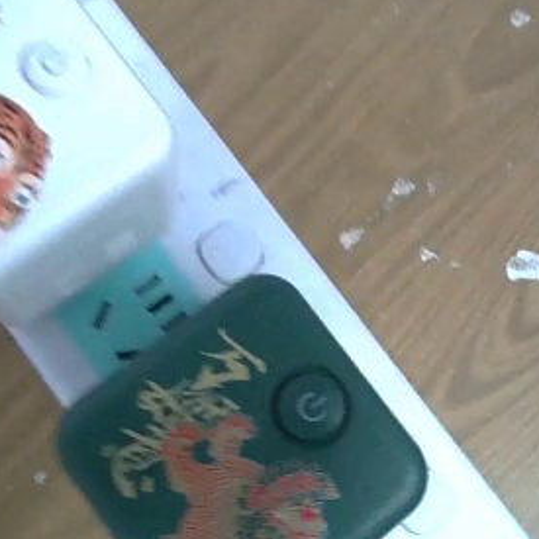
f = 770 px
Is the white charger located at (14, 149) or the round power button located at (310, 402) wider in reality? The white charger.
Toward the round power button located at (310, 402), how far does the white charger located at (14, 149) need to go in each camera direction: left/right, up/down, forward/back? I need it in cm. Right: 5.7 centimetres, down: 4.8 centimetres and back: 0.5 centimetres.
